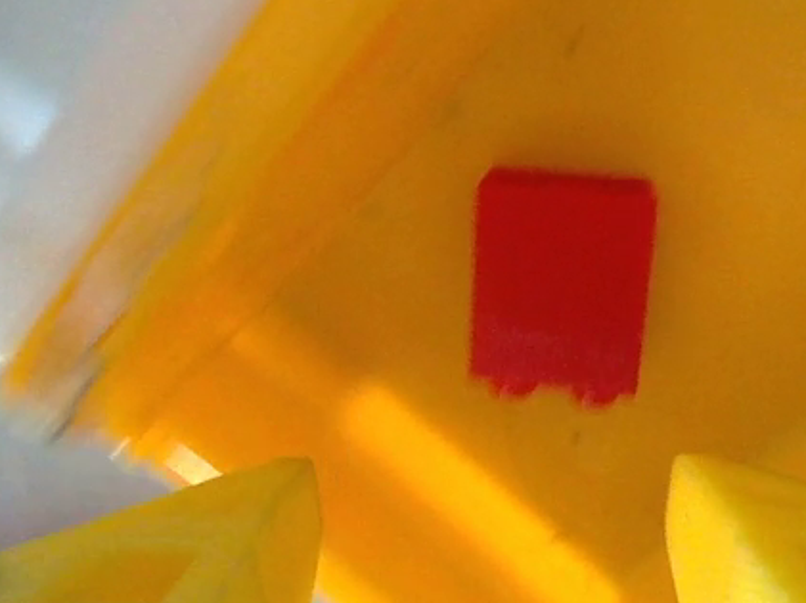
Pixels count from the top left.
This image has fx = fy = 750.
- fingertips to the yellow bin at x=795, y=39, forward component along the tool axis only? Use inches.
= 2.6
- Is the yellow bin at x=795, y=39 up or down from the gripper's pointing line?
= up
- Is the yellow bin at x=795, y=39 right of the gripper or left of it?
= right
